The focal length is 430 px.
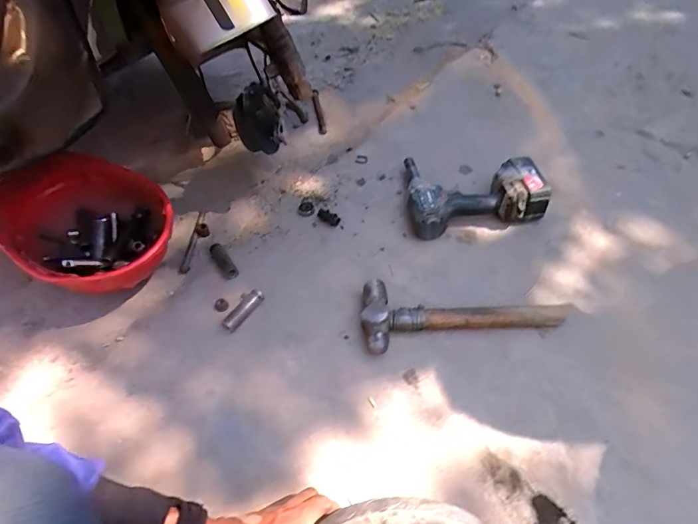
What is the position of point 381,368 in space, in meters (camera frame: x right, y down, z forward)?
(0.048, 0.154, 0.631)

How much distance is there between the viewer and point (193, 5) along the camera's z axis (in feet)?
1.511

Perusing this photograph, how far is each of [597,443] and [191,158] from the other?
909 millimetres

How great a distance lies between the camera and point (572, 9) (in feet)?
4.315

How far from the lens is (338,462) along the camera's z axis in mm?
558

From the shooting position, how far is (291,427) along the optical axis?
1.921ft

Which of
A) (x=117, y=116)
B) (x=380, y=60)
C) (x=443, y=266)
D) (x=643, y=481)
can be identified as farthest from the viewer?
(x=380, y=60)

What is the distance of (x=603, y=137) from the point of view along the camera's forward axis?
934mm

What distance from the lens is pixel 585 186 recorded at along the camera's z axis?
0.861 m

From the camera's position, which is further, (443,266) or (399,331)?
(443,266)

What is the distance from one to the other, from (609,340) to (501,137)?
1.621ft

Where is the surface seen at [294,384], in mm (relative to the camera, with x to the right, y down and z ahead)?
(-79, 176, 626)

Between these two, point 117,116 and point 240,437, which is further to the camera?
point 117,116

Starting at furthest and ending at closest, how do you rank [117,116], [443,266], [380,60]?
[380,60]
[117,116]
[443,266]

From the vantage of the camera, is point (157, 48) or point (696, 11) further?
point (696, 11)

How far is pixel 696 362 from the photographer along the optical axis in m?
0.617

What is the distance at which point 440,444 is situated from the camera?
0.565 metres

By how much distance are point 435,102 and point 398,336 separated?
2.099 feet

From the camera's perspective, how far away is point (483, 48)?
118.8 cm

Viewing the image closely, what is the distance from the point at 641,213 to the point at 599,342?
1.024 feet

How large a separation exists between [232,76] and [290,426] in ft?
3.211

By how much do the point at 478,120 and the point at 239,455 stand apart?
2.737 feet

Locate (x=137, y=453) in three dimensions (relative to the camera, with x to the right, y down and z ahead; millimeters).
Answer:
(-279, 253, 573)
